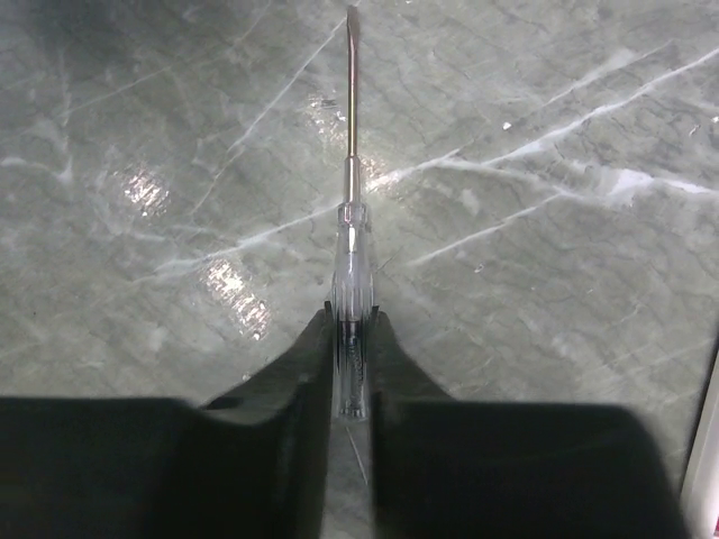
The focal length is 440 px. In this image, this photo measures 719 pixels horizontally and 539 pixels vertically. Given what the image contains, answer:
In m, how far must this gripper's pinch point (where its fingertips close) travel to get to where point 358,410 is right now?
0.03

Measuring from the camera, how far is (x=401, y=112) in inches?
6.00

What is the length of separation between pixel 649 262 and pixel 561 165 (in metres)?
0.05

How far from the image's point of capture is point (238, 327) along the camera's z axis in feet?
0.50

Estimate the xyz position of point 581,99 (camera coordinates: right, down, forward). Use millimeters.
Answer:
(75, -59, 153)

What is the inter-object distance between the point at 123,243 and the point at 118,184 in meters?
0.02

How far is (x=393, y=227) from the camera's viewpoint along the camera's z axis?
153 mm

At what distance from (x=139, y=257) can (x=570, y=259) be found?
5.90 inches

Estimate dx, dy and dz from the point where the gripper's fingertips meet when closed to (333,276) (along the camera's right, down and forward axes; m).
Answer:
(-0.007, -0.015, 0.004)

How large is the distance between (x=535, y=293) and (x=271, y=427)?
0.395 ft

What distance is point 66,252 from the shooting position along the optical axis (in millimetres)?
151

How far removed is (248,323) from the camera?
15.3cm

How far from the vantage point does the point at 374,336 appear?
4.59 inches

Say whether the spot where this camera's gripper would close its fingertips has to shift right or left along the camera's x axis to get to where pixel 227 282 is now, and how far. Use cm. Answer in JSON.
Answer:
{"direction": "left", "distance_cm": 4.3}

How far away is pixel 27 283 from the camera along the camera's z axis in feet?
0.50

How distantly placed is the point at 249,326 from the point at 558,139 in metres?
0.13

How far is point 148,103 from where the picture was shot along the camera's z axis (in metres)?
0.15

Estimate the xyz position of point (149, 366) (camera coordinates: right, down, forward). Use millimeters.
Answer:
(-76, 35, 153)

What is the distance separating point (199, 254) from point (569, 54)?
146 millimetres

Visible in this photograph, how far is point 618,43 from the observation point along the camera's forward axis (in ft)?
0.50

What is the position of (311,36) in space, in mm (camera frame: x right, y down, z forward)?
(-19, -79, 151)

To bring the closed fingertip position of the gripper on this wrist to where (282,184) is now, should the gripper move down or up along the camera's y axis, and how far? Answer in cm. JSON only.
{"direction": "up", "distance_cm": 4.7}
